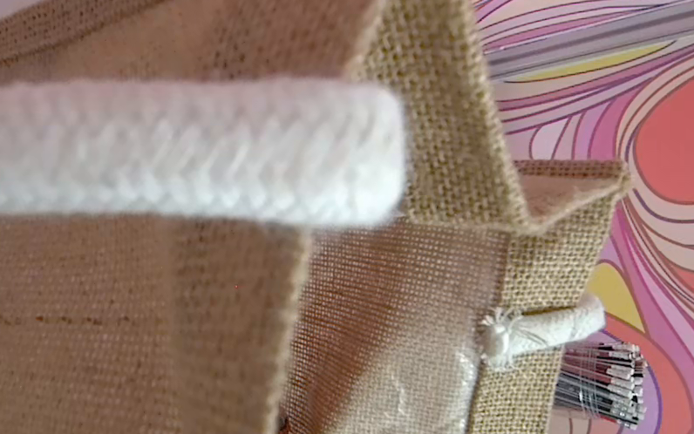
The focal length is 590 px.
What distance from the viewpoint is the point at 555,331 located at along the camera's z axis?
235mm

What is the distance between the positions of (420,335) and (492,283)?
3.2cm

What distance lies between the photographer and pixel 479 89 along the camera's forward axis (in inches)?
3.84

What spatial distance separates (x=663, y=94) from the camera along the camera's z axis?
897 millimetres

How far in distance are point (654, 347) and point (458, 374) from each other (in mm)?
707

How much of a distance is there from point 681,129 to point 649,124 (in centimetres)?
3.5

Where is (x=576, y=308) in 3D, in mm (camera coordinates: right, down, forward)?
(83, 34, 249)

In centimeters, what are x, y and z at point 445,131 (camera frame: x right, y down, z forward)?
(1.4, -1.3, 10.2)

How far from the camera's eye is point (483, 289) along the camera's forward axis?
0.238 m

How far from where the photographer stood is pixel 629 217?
890mm

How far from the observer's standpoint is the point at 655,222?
87.5cm

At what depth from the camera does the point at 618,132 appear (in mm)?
913

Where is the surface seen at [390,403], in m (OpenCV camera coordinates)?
(0.015, 0.071, 0.241)

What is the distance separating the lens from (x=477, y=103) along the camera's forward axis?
3.89 inches

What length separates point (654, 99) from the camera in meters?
0.901
